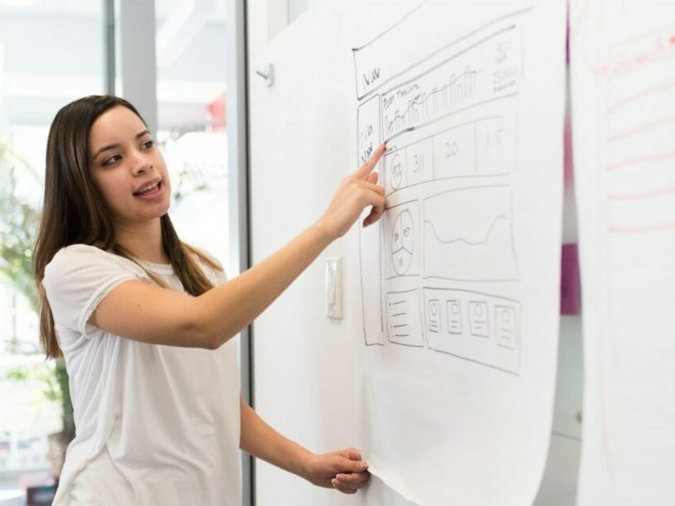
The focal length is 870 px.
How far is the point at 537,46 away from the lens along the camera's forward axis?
0.85m

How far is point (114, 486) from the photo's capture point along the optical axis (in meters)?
1.33

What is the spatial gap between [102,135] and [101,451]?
0.50 metres

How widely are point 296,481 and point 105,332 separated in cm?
54

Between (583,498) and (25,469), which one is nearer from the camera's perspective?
(583,498)

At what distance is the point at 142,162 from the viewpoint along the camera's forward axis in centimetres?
138

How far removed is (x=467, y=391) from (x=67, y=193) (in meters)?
0.75

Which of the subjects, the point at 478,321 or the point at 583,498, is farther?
the point at 478,321

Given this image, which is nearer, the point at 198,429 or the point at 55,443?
the point at 198,429

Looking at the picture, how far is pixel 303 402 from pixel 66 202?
0.58 metres

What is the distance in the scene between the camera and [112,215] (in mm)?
1430

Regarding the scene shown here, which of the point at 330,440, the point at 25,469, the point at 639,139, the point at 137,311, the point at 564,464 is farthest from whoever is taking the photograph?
the point at 25,469

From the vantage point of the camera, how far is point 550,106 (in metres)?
0.84

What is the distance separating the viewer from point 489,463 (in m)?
0.96

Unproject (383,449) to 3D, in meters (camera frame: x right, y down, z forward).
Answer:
(0.07, 0.29, 1.26)

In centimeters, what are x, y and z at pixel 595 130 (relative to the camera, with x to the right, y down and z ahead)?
(23, -11, 78)

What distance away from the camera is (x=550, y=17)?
84 cm

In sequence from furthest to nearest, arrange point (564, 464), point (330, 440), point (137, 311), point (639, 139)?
1. point (330, 440)
2. point (137, 311)
3. point (564, 464)
4. point (639, 139)

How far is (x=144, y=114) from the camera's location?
2.44 metres

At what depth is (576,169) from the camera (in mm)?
810

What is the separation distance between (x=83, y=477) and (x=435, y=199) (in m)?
0.71

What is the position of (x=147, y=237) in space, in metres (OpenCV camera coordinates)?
(-0.33, -0.03, 1.49)

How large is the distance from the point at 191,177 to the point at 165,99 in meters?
0.25
